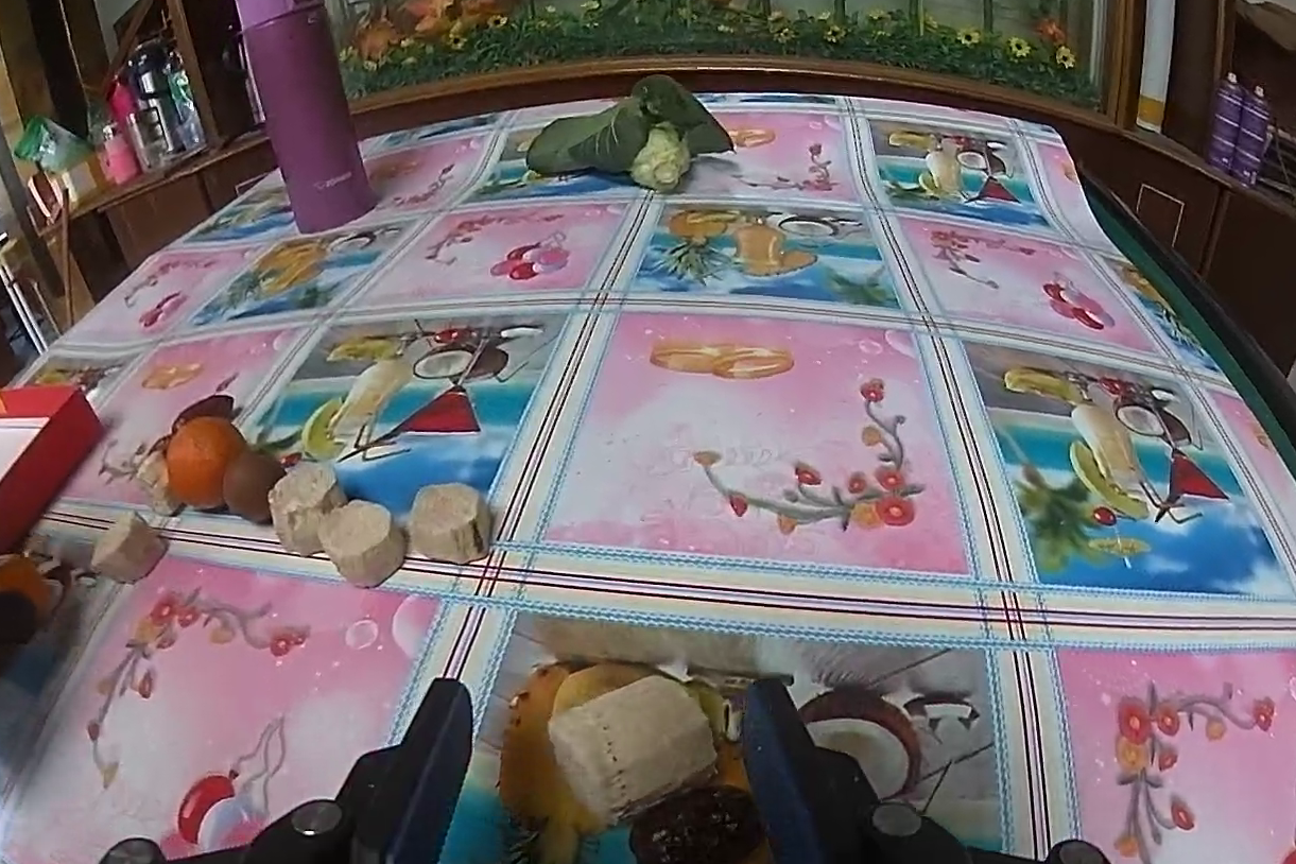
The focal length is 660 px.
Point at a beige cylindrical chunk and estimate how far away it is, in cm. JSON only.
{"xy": [637, 743], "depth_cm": 11.8}
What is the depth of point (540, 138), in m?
0.403
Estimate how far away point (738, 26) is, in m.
0.951
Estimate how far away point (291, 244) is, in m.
0.419
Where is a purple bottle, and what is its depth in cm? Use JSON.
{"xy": [318, 125], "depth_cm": 37.0}
